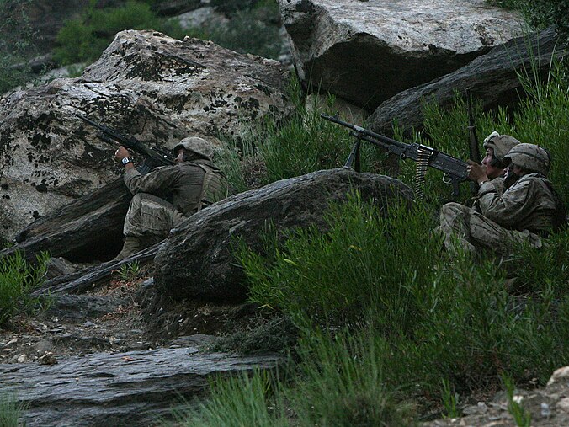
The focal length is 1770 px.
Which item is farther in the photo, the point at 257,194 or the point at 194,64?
the point at 194,64

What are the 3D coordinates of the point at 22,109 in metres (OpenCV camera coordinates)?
(-3.36, -1.33, 22.67)

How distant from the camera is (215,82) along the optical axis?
24.1 meters

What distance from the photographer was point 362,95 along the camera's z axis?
77.4 feet

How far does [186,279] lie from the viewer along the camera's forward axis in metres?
13.3

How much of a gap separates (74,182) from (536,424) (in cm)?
1661

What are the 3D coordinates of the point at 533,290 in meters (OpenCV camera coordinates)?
(1.69, 0.52, 12.01)

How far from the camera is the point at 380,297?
365 inches

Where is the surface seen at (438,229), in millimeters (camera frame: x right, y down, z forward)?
(895, 93, 10322)

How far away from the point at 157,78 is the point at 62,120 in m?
1.99

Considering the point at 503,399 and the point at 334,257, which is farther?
the point at 334,257

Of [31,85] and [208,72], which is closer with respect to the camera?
[208,72]

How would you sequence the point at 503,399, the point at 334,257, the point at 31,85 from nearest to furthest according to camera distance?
the point at 503,399, the point at 334,257, the point at 31,85

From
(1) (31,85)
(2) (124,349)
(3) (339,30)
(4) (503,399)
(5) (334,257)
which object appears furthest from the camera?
(1) (31,85)

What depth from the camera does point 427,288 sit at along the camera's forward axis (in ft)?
27.8

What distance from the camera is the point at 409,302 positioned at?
9.31 meters

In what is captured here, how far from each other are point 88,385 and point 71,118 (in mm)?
13113

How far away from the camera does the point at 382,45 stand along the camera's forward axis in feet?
73.3

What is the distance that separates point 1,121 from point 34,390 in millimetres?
13818

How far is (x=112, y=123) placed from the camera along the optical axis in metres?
22.6

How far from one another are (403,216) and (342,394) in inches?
141

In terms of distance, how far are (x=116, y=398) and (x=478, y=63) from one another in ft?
39.2

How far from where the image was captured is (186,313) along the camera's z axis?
1333 cm
